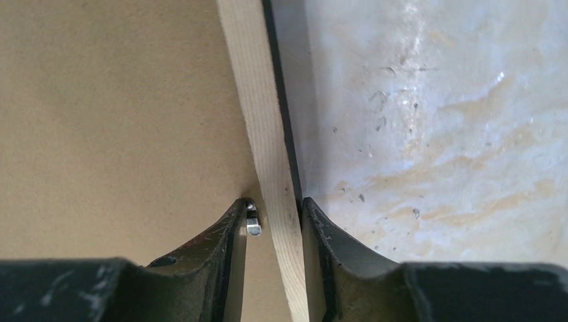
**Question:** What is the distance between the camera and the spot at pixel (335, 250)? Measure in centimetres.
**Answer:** 8.2 centimetres

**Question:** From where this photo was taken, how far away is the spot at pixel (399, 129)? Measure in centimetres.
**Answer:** 13.1 centimetres

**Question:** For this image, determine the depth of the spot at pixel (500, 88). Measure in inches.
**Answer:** 4.6 inches

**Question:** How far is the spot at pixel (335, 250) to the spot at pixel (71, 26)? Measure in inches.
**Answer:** 5.2 inches

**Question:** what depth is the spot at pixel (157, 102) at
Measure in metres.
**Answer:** 0.128 metres

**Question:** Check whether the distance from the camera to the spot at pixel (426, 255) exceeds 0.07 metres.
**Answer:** Yes

